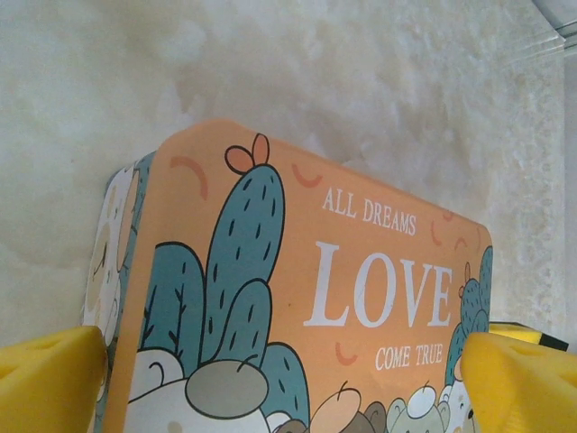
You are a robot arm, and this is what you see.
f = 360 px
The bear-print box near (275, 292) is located 1.6 cm from the end effector's fingertips.
